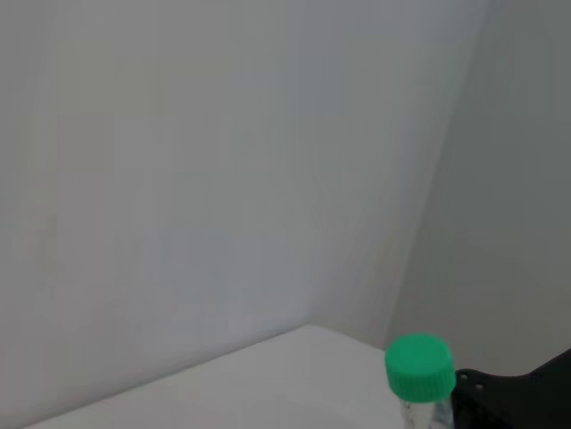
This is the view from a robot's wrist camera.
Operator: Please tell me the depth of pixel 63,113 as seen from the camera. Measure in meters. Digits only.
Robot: 0.383
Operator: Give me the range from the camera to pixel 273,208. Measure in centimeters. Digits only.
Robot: 63.7
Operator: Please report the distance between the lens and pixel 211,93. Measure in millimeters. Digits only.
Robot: 495
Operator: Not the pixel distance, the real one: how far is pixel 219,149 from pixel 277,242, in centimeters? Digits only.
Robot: 18.0
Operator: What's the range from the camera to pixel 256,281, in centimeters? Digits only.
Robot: 65.3
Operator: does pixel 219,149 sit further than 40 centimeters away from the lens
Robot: yes
